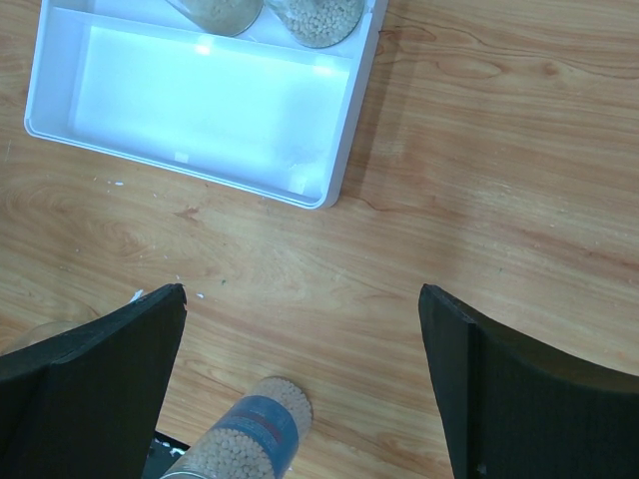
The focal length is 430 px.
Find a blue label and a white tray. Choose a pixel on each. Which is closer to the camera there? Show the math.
Blue label: at (258, 416), depth: about 28.8 cm
White tray: at (229, 110), depth: about 34.8 cm
Depths: 28.8 < 34.8
Closer to the camera: blue label
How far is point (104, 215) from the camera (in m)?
0.390
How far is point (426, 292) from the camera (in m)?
0.143
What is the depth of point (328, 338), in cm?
34.2
